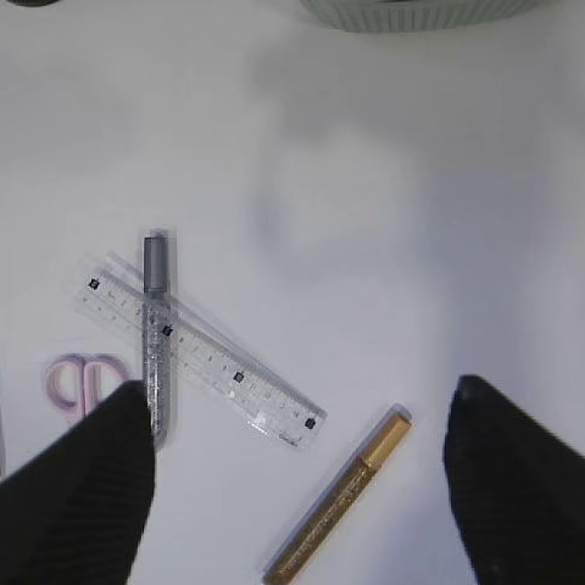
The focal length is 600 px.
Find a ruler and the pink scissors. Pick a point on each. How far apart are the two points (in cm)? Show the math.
Ruler: pixel (206, 360), depth: about 35.2 cm
Pink scissors: pixel (87, 368), depth: about 36.9 cm
Offset in the image plane: about 7.6 cm
Depth offset = 36.9 - 35.2 = 1.7 cm
Straight-line distance = sqrt(offset in the image plane^2 + depth offset^2) = sqrt(7.6^2 + 1.7^2) = 7.8 cm
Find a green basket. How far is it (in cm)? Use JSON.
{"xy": [357, 21], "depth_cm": 29.8}
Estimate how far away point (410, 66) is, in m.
0.329
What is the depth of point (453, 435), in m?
0.114
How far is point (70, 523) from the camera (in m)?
0.080
